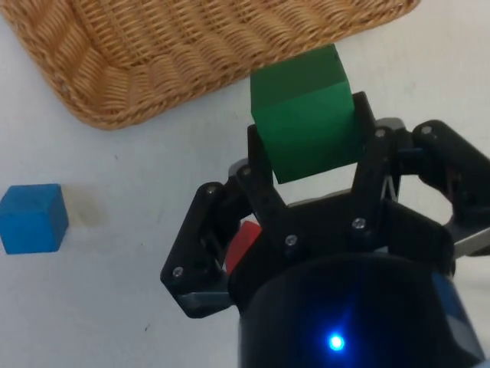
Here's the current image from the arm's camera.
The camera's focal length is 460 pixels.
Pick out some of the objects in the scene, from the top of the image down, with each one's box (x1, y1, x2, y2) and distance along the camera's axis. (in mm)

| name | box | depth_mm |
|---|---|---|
| wicker basket | [0, 0, 420, 130] | 401 |
| blue cube | [0, 184, 68, 255] | 436 |

